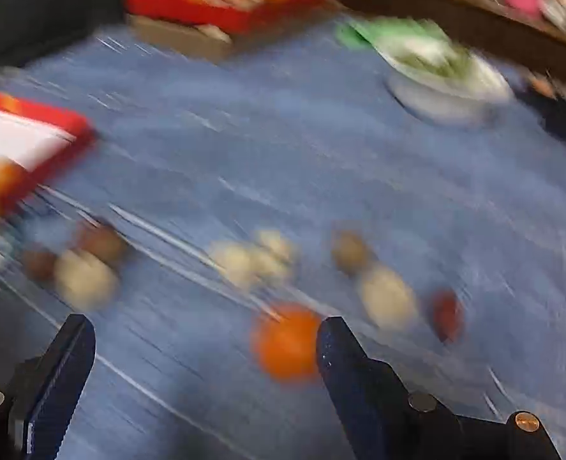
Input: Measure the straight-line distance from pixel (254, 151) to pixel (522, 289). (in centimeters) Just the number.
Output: 22.9
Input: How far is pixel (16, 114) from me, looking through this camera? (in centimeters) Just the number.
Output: 33.7
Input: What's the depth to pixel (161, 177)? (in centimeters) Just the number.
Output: 28.5
